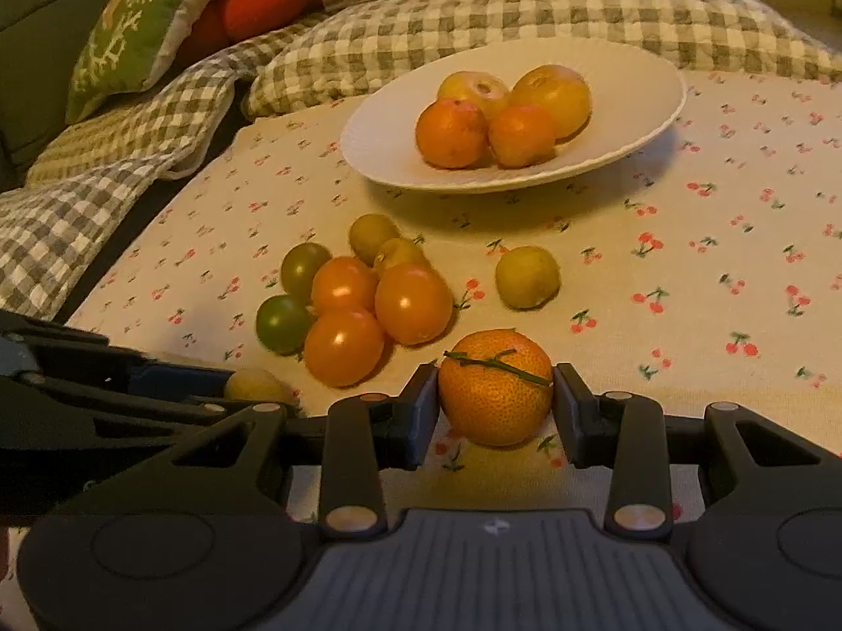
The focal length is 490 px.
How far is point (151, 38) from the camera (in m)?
0.421
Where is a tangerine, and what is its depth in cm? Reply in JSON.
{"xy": [494, 388], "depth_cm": 12.8}
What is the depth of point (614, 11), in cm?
37.5
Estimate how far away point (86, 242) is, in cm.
29.2
